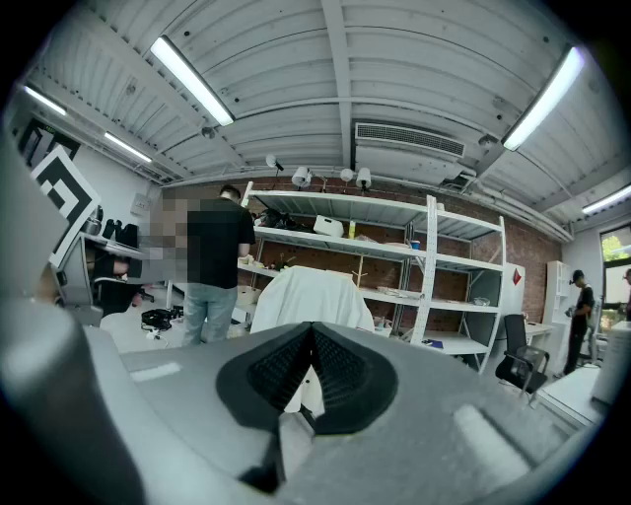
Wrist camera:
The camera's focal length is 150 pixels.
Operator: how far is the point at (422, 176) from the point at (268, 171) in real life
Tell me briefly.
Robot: Just about 2.24m.
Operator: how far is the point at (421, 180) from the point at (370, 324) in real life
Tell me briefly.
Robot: Just about 2.06m.
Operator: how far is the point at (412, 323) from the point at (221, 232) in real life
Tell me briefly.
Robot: Just about 2.22m.
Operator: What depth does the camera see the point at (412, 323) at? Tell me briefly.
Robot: 1.55m from the camera.
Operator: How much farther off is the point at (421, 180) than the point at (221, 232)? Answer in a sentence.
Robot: Depth difference is 0.77m.
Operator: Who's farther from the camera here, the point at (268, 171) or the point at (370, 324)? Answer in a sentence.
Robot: The point at (268, 171) is more distant.
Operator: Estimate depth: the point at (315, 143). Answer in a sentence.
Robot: It's roughly 1.87m from the lens.
